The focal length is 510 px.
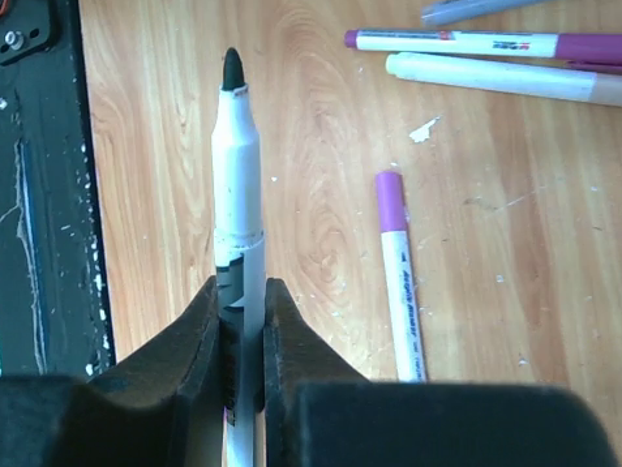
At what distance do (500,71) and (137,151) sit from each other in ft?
0.74

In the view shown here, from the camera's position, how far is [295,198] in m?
0.29

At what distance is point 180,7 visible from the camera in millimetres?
320

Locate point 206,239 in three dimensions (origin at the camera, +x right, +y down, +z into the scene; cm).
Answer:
(-6.5, 0.4, 31.3)

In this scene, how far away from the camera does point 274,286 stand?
0.14 metres

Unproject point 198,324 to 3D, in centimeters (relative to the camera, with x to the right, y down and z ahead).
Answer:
(-2.3, 1.9, 10.4)

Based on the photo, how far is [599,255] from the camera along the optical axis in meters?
0.23

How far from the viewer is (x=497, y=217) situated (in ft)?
0.82

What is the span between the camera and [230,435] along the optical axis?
0.387 ft

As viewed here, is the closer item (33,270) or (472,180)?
(472,180)

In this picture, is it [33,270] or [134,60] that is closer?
[134,60]

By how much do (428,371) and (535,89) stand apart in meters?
0.14

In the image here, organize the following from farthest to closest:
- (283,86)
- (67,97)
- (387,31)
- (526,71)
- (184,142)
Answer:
1. (67,97)
2. (184,142)
3. (283,86)
4. (387,31)
5. (526,71)

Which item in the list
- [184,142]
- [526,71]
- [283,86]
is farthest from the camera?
[184,142]

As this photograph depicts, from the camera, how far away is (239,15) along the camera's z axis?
0.994ft

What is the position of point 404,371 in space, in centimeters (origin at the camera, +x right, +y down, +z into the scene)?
(4.6, 6.8, 25.7)

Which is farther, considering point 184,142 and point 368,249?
point 184,142

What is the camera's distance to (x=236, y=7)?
30.4 centimetres

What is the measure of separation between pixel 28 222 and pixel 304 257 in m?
0.23

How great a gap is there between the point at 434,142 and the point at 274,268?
0.11 meters

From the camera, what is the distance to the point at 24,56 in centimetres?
37.4

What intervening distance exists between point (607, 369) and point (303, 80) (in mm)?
206

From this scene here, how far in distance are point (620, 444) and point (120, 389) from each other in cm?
23.8
